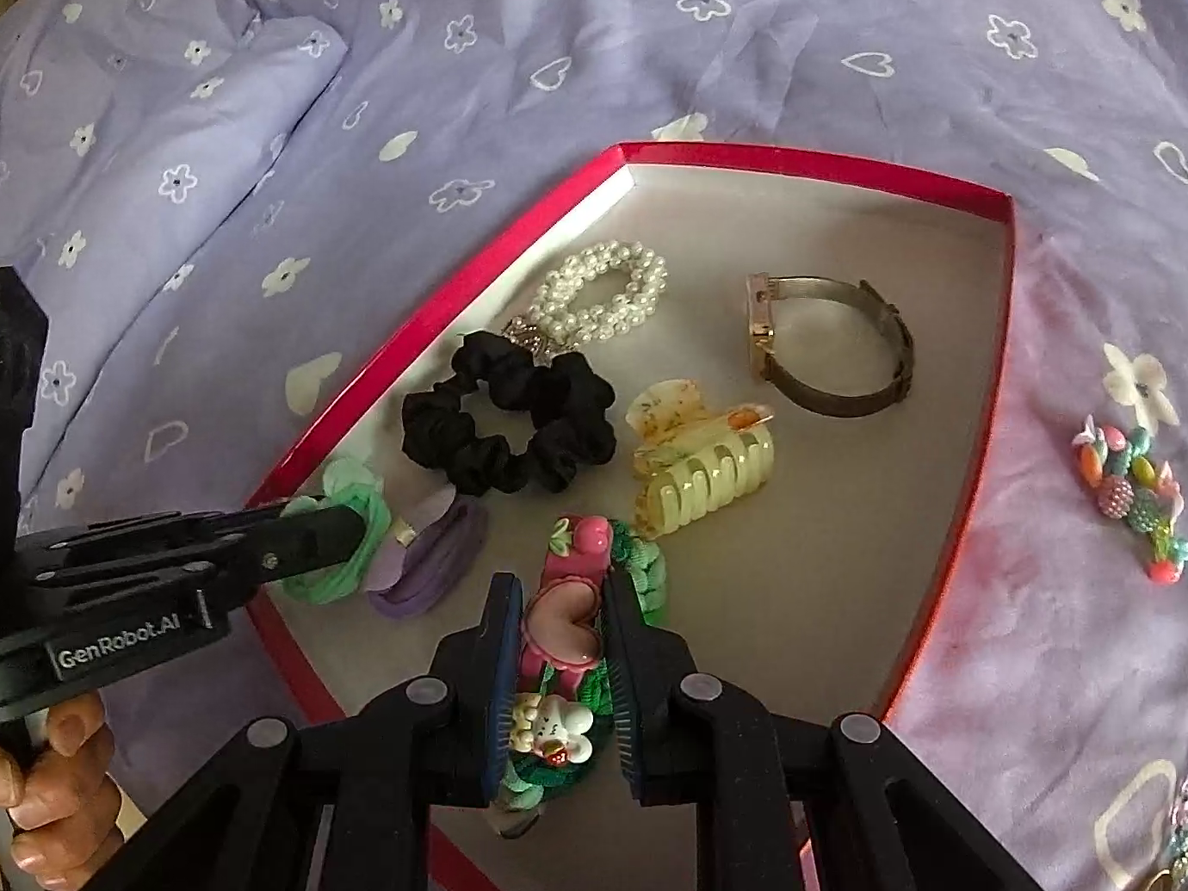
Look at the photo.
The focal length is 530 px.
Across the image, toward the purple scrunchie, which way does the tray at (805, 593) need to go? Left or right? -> left
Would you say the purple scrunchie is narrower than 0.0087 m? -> no
